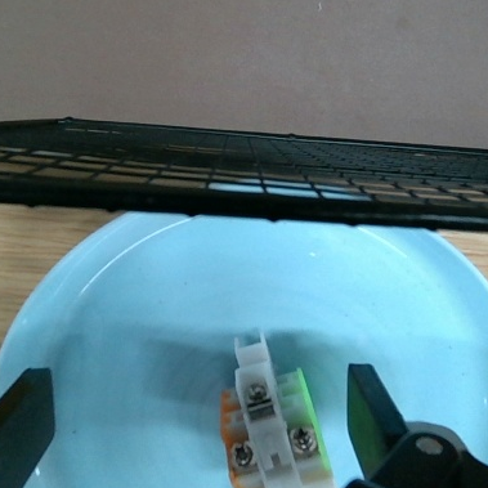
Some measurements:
- what's the in-plane offset to the round light-blue plate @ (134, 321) from the tool tip's line
- left by 0.025 m / up by 0.014 m
- how much further does the gripper need to advance to be level with the round light-blue plate
- approx. 0.013 m
